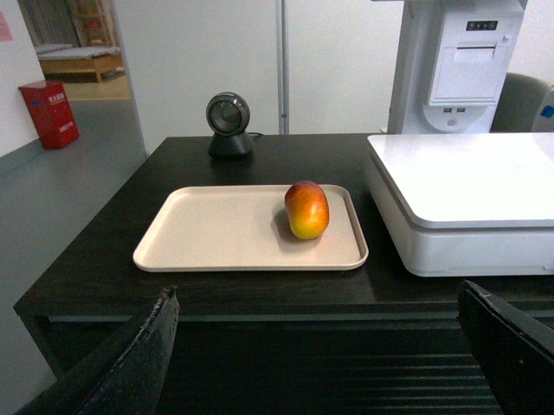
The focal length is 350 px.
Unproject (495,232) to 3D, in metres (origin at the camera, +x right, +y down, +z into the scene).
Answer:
(0.224, 0.018, 0.368)

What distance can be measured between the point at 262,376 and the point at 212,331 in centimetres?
8.9

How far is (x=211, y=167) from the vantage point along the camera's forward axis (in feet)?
2.36

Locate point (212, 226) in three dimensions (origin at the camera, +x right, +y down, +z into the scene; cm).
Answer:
(-10.8, 1.8, 51.9)

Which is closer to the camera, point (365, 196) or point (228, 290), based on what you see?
point (228, 290)

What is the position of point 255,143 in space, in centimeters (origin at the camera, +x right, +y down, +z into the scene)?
(-7.0, -17.1, 83.3)

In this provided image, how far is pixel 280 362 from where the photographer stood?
416mm

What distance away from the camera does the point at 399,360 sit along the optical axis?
415 mm

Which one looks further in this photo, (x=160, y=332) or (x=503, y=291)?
(x=503, y=291)

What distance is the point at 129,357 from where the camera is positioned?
0.07 metres

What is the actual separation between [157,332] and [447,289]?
0.39m

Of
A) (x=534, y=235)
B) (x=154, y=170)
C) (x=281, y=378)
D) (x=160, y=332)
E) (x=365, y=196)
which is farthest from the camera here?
(x=154, y=170)

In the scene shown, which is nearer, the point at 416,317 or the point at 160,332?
the point at 160,332

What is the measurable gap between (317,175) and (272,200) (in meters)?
0.13

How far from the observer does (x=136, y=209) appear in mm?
575

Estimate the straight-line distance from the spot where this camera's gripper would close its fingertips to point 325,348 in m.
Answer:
0.34

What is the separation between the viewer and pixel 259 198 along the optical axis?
1.933 ft

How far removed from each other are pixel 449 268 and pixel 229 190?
0.37 meters

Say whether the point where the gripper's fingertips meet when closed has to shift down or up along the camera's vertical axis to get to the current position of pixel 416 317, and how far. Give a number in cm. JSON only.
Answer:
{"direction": "down", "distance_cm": 9.3}

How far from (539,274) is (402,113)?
0.39 metres

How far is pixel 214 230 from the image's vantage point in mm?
510

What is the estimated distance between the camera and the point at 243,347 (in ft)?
1.34

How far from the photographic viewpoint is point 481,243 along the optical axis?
370 millimetres

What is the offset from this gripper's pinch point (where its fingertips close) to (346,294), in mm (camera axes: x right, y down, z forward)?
(61, 68, 296)

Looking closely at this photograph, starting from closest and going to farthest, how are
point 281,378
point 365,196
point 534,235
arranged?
point 534,235
point 281,378
point 365,196

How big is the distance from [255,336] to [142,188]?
1.260 ft

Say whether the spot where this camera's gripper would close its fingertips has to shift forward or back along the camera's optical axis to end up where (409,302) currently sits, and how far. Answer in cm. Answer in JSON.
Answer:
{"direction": "forward", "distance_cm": 28.2}
